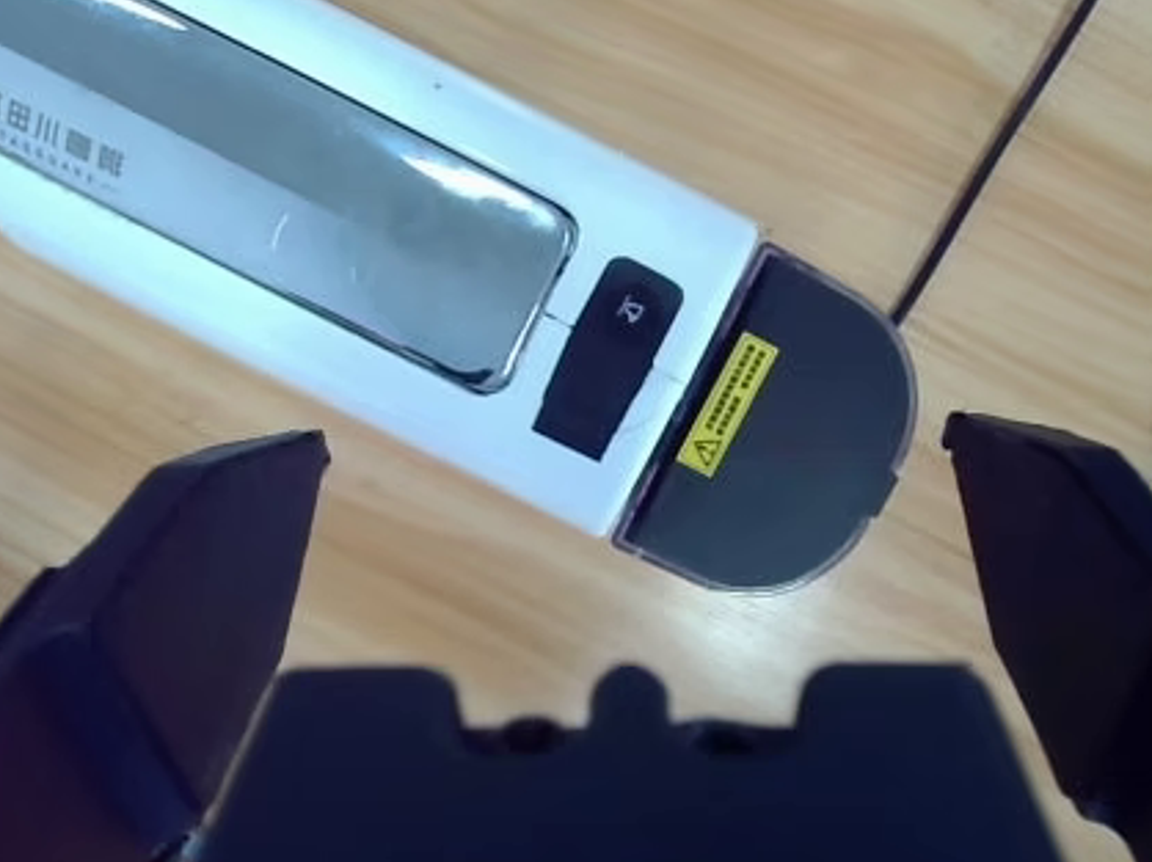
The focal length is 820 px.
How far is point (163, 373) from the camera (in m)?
0.42
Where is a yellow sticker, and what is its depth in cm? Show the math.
Location: (715, 431)
Opposite edges: (693, 469), (761, 341)
Size in the image = sqrt((761 - 693)^2 + (469 - 341)^2) = 145 px
Physical size: about 4.5 cm
Depth = focal length * physical size / size in the image = 820 * 4.5 / 145 = 25.4 cm
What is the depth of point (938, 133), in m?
0.40
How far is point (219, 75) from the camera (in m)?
0.19
